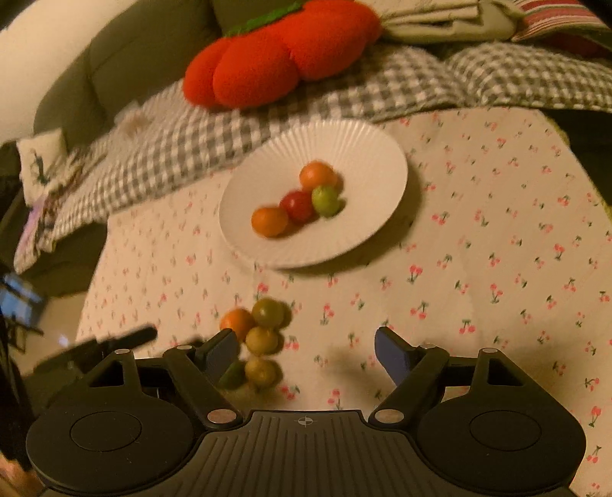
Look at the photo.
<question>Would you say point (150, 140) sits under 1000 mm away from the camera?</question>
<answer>yes</answer>
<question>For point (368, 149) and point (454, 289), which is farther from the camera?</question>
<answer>point (368, 149)</answer>
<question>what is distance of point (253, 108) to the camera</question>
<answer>401 mm</answer>
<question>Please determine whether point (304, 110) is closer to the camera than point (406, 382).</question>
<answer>no</answer>
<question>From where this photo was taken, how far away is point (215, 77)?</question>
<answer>342 mm</answer>
